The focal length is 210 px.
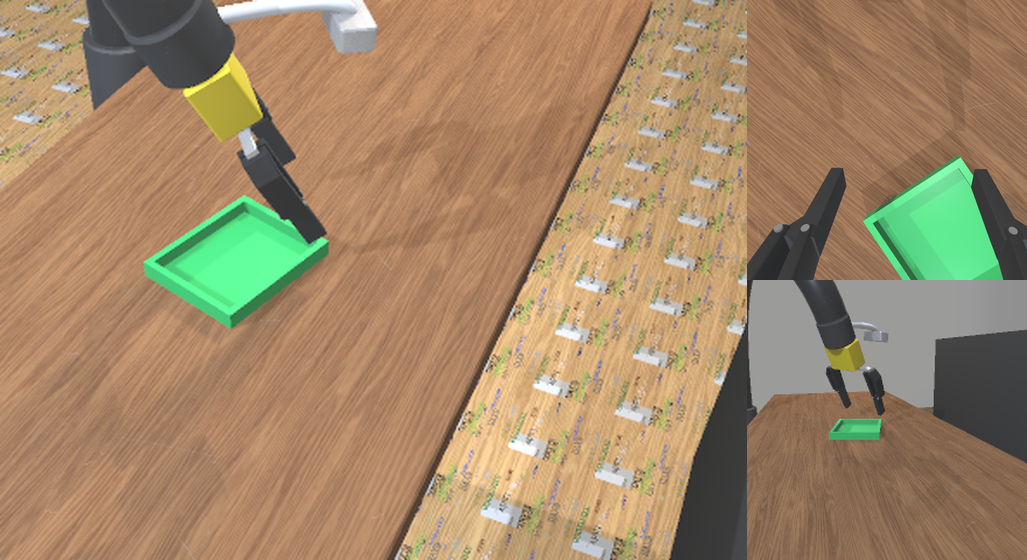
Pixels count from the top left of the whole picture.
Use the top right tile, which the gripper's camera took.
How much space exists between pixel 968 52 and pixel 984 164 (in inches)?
4.23

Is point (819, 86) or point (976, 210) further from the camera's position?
point (819, 86)

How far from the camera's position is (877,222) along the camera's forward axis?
21.0 cm

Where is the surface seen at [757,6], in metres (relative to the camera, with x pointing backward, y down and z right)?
(-0.226, -0.135, -0.130)

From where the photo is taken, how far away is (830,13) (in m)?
0.214

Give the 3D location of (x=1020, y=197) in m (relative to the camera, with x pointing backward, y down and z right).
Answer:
(-0.192, 0.055, 0.127)

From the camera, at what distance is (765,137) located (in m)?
0.231

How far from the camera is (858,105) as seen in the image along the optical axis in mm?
214

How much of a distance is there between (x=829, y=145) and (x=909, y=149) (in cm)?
8.0

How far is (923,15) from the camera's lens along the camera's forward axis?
200mm

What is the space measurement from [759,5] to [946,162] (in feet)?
0.800

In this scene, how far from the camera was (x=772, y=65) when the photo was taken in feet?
0.742

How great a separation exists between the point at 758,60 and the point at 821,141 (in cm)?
10.5

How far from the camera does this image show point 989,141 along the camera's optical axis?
0.195 metres

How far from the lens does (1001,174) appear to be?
0.638 ft
